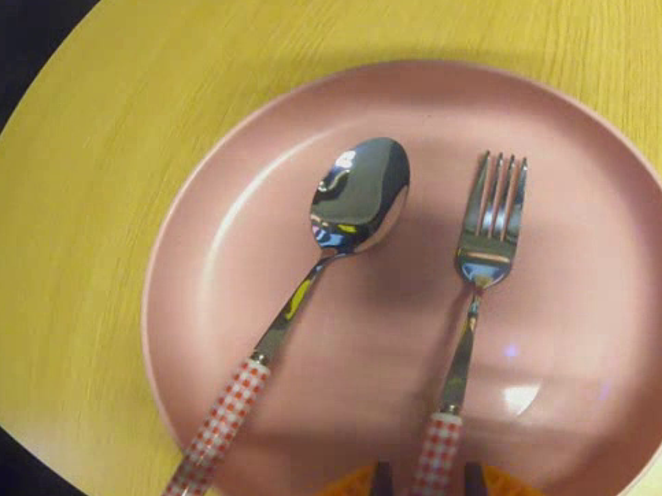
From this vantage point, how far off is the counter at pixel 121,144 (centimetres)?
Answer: 27
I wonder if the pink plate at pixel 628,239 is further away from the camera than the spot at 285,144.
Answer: no
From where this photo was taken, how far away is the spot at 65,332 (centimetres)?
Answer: 23
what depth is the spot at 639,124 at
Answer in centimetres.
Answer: 16
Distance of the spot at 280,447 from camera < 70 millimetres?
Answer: no
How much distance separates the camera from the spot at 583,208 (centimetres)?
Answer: 15
